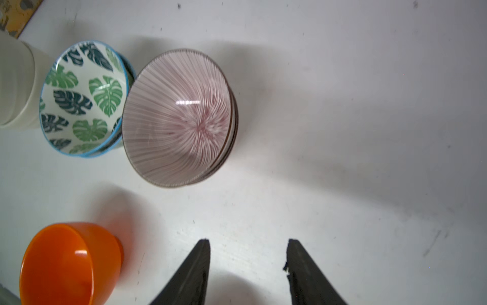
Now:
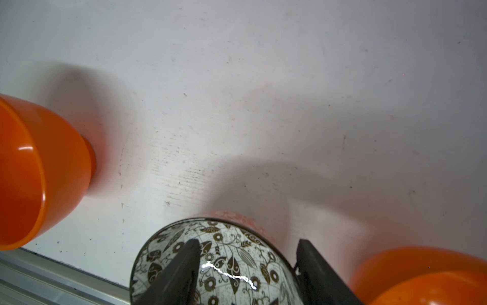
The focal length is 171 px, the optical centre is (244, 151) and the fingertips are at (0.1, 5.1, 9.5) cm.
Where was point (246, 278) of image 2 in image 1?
out of view
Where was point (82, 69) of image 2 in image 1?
[127, 192]
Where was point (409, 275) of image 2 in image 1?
out of view
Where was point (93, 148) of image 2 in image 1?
[124, 249]
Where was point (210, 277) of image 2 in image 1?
out of view
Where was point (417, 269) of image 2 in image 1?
out of view
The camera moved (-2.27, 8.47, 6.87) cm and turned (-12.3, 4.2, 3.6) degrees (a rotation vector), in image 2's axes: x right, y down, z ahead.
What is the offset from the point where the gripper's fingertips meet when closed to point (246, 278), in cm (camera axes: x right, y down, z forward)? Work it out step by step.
In image 1: out of view, so can't triangulate
Estimated depth ~ 13.3 cm
Right of the camera ~ 0.1 cm
Down from the camera ~ 9.2 cm
Offset = (right, down, depth) - fingertips = (0.1, 9.2, 13.3) - (0.1, 5.1, 9.5) = (0.0, 4.1, 3.8) cm
Is that point where the fingertips would close? no
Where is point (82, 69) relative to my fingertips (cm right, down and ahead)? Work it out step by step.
In image 1: (127, 192)
Lens distortion: small, but non-square pixels can throw off triangulation
Estimated depth ~ 16.0 cm
Right of the camera ~ -15.2 cm
Down from the camera ~ -7.2 cm
Offset = (right, down, depth) - fingertips = (-15.2, -7.2, 16.0) - (0.1, 5.1, 9.5) = (-15.3, -12.3, 6.5) cm
Is that point where the fingertips would close? no
